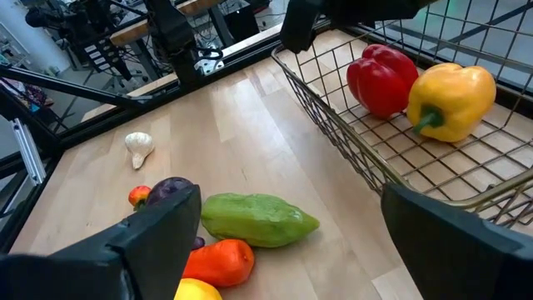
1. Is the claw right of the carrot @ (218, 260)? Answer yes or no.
Yes
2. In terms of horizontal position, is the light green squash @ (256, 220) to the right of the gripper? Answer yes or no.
No
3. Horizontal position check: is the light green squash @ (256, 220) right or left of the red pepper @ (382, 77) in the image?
Left
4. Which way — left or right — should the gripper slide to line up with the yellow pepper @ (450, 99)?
Right
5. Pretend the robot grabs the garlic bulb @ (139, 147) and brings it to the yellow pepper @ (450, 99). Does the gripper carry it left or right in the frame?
Right
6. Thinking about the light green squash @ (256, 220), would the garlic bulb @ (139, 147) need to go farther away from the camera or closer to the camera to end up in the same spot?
Closer
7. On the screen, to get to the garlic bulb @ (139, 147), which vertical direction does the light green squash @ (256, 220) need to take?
Up
